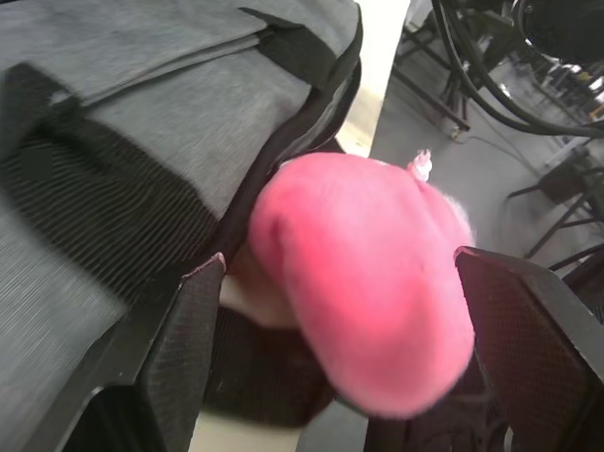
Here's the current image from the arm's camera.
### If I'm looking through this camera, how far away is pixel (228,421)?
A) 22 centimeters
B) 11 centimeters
B)

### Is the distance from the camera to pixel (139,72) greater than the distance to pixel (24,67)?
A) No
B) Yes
B)

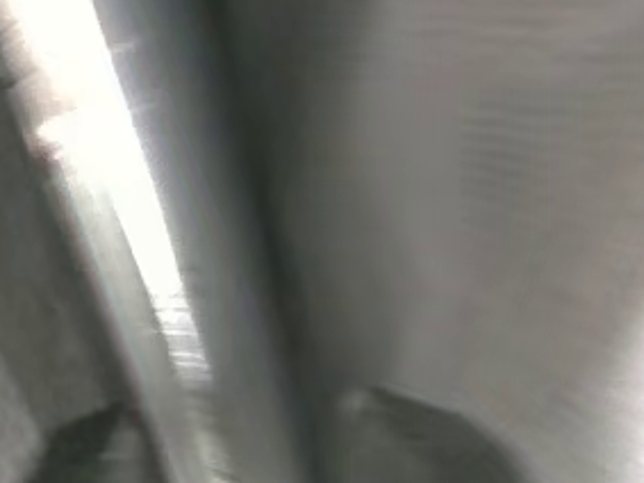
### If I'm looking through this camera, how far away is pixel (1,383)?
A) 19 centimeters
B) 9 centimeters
B)

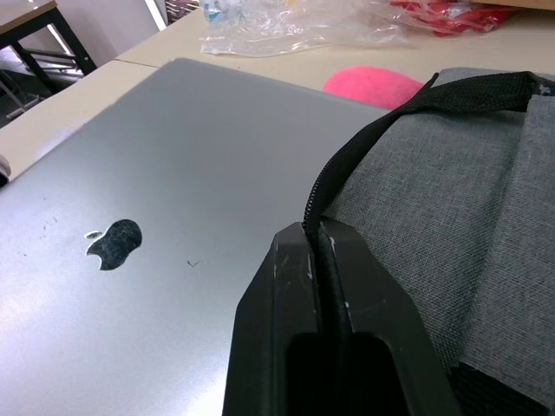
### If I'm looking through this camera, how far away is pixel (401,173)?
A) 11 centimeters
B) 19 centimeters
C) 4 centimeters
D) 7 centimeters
A)

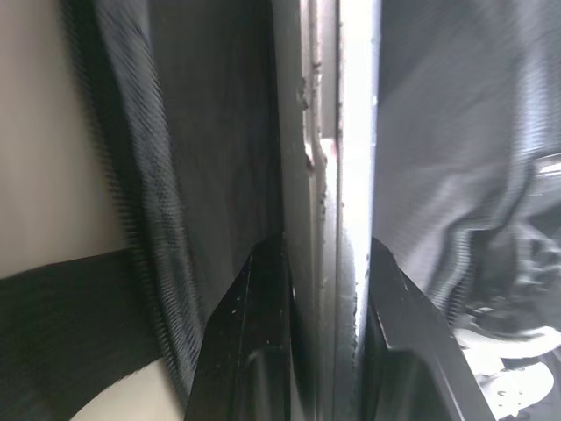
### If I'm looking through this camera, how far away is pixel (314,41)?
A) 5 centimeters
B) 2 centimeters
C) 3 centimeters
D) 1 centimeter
A)

